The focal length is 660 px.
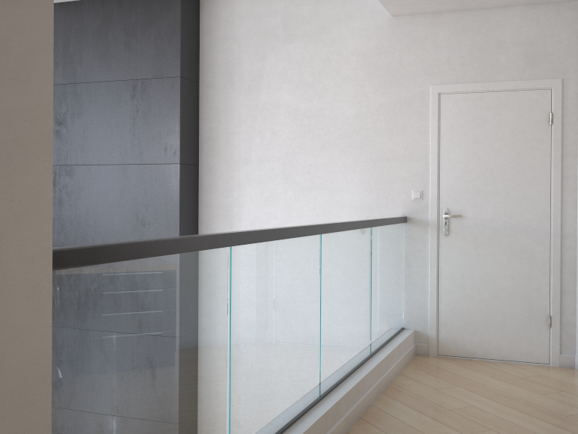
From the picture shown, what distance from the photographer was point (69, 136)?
19.9 ft

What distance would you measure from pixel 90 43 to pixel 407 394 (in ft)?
13.4

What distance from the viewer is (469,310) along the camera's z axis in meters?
5.08

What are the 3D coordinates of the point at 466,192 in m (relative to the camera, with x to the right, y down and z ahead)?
(1.37, -0.19, 5.07)

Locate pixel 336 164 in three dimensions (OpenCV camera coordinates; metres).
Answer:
(0.39, -0.44, 5.46)

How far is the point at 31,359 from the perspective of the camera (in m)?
1.42

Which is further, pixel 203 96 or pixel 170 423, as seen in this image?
pixel 203 96

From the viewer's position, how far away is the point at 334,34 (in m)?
5.44

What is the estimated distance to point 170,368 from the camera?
6.87 feet

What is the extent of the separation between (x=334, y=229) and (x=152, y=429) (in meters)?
1.75

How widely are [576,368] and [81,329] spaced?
4124 millimetres

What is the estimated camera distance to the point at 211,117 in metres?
5.89

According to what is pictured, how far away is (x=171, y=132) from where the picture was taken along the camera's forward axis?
5.67 m

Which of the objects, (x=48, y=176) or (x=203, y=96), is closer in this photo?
(x=48, y=176)

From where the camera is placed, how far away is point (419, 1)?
15.9ft

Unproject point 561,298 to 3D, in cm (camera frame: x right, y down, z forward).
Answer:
(202, 60, 483)

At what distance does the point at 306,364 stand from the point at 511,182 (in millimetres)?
2536

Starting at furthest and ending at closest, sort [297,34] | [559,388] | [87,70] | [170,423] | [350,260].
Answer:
[87,70], [297,34], [559,388], [350,260], [170,423]

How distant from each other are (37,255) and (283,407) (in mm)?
1785

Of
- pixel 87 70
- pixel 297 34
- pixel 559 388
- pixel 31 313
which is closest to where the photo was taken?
pixel 31 313

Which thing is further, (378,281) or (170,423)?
(378,281)

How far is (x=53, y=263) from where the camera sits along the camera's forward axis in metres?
1.57

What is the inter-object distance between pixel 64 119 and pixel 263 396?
13.7 feet
